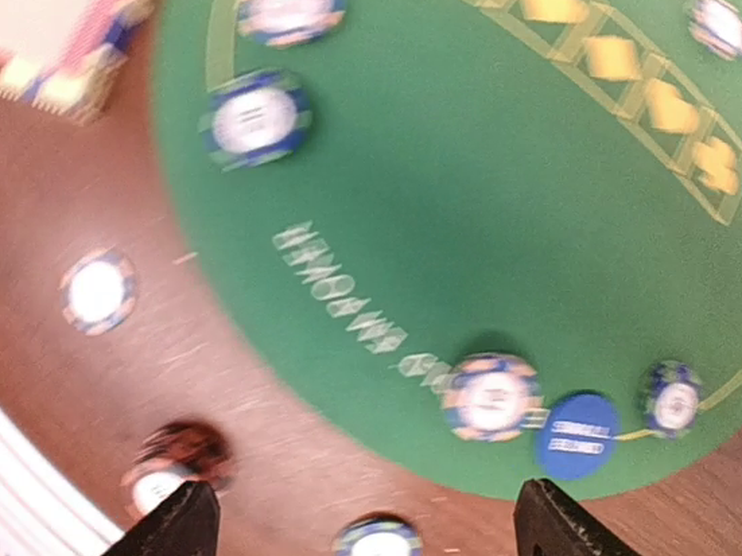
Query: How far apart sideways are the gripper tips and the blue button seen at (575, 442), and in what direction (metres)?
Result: right 0.110 metres
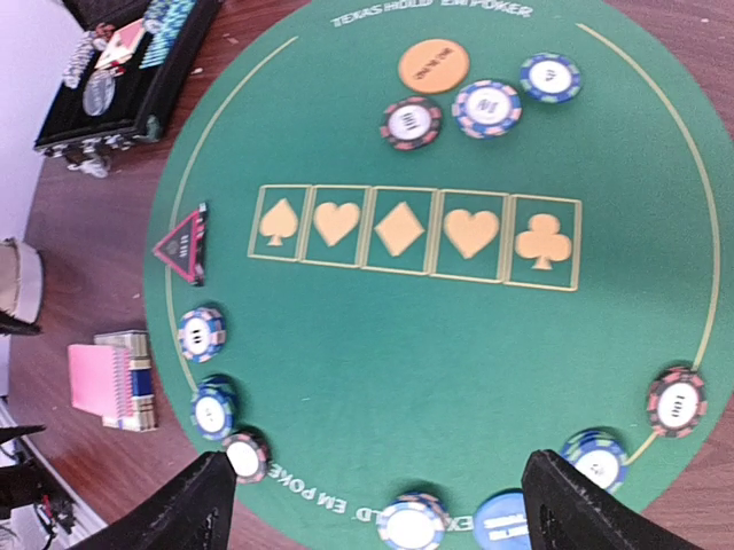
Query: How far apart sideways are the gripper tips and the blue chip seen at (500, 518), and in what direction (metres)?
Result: right 0.077 metres
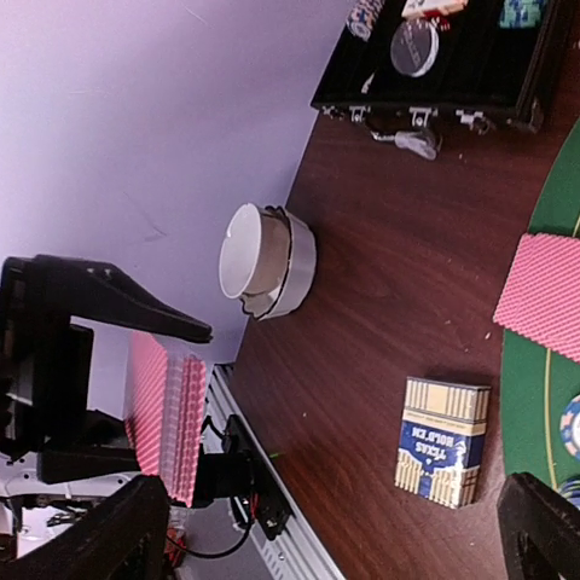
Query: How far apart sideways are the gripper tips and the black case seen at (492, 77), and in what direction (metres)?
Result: right 0.125 metres
